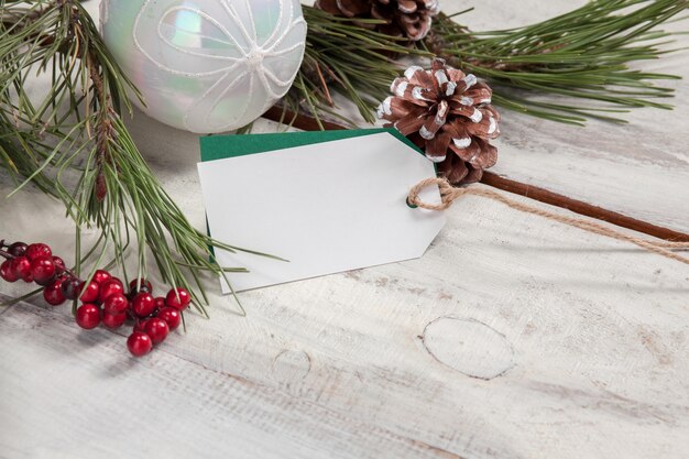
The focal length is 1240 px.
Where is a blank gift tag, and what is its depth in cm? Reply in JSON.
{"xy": [315, 203], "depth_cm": 48.5}
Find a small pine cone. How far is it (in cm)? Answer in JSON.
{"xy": [446, 119], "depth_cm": 50.5}
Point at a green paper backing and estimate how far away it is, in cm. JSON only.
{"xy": [280, 141], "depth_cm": 47.8}
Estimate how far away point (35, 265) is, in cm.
45.5
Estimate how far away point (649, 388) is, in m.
0.455
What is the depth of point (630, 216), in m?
0.522
